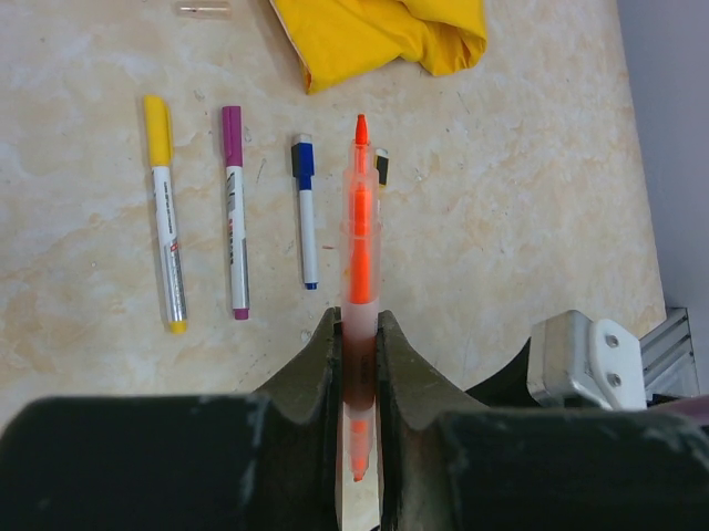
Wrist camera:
Q: How far away from the viewer does point (43, 231) sit? A rough figure will do. Don't use digits.
A: twenty-three centimetres
Q: Estimate the real-world distance between point (449, 233) and point (120, 322). A rough figure will do. Don't use digits.
A: twenty-seven centimetres
Q: How far from the camera would you say point (449, 233) is? A rough figure will do. Don't use digits.
A: forty centimetres
Q: Does point (391, 382) sit beyond the 18 centimetres mark from the camera?
A: no
Q: Tell me the distance from the camera to point (422, 60). A rough figure will do. Don't use digits.
A: thirty-seven centimetres
Q: How far is point (120, 322) from me, looking through this camera? A rough figure will do. Don't use digits.
A: twenty-five centimetres
Q: Judging from the image, how far is point (422, 60) from point (430, 295)? A rough figure will do. Don't use digits.
A: twenty-one centimetres
